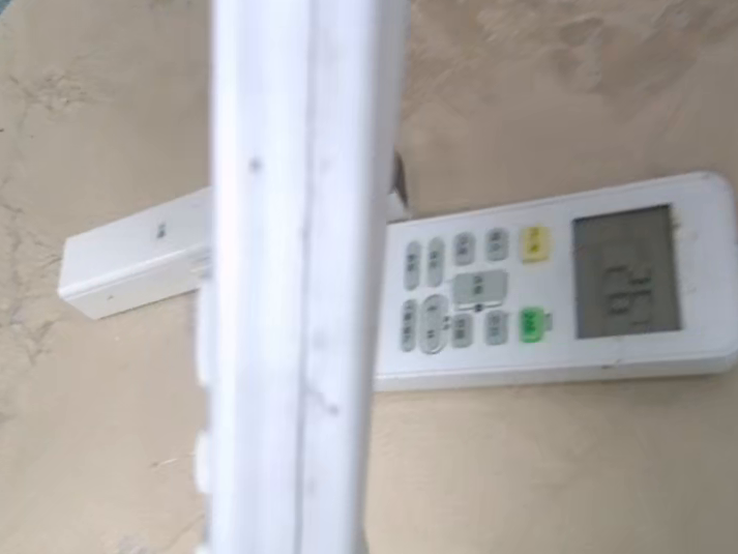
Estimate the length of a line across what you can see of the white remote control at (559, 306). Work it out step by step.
Real size: about 5.6 cm
Edges: (554, 197), (564, 382)
Size in pixels = sqrt((564 - 554)^2 + (382 - 197)^2) = 185 px
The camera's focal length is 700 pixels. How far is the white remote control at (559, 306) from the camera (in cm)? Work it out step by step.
Depth = focal length * real size / size in pixels = 700 * 5.6 / 185 = 21.2 cm
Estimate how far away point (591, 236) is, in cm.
20.9
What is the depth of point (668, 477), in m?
0.190
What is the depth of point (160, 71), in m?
0.371
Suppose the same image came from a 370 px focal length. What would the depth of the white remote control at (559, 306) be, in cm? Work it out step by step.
Depth = focal length * real size / size in pixels = 370 * 5.6 / 185 = 11.2 cm
